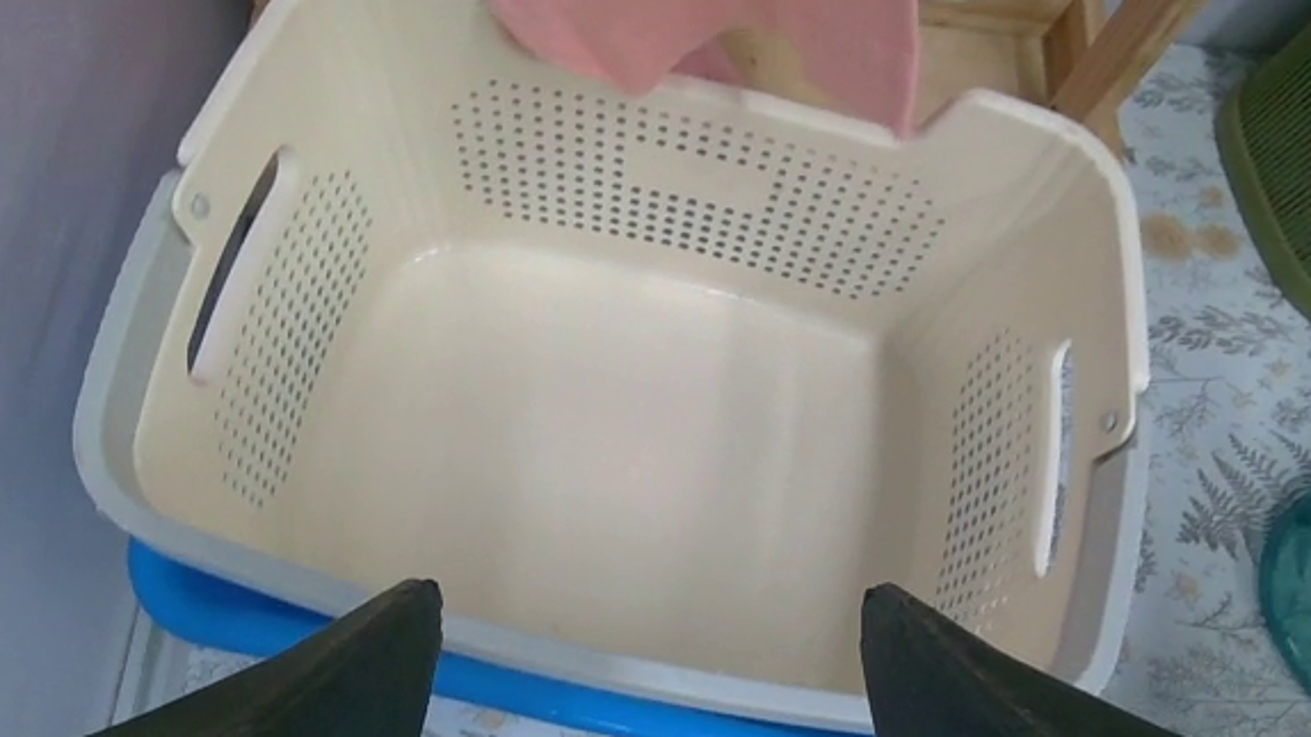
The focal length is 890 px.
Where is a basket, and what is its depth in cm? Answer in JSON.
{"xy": [640, 425], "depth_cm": 52.1}
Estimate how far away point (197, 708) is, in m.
0.090
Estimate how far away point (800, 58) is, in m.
0.326
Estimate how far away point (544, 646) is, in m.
0.288
